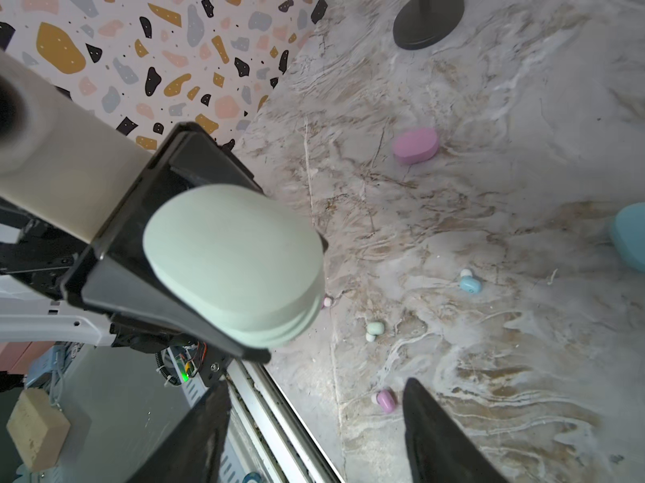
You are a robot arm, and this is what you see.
sensor-to-mint earbud at column 373, row 330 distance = 34.0 cm.
nearer to lens (the pink earbud at column 385, row 401 / the point at column 127, row 242) = The point at column 127, row 242.
nearest to cam (the pink case at column 415, row 146|the blue earbud at column 469, row 285) = The blue earbud.
dist the point at column 493, row 72 to the blue earbud at column 469, row 285 = 29.5 cm.
depth of the point at column 493, row 72 = 39.2 cm.
the point at column 350, row 467 camera depth = 31.4 cm.
the point at column 452, row 41 camera depth = 44.3 cm.
